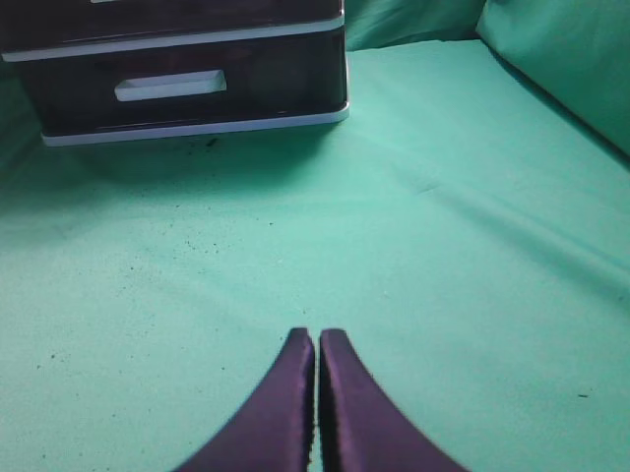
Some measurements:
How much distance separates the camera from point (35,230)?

39.8 centimeters

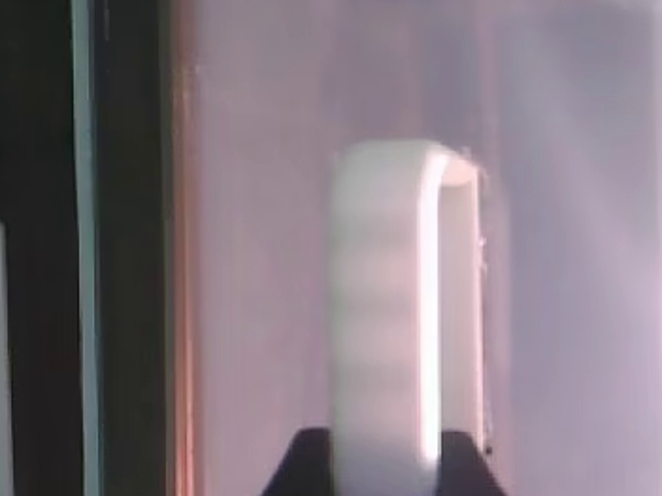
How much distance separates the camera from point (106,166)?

28.4 centimeters

